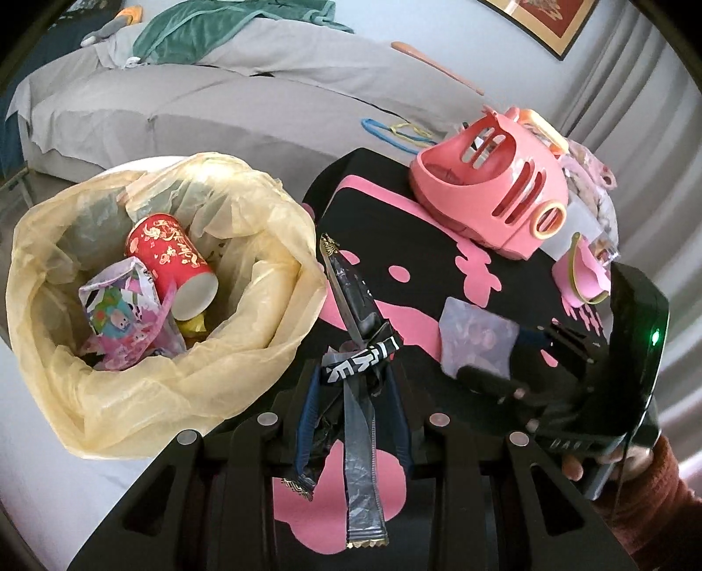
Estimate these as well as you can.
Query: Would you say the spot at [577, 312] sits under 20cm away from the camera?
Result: No.
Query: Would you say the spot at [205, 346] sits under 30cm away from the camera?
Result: Yes.
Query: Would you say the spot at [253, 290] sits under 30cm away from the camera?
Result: Yes.
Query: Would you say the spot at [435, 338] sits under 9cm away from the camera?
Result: No.
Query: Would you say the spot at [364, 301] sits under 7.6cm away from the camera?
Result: No.
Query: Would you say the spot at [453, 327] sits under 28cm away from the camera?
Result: Yes.
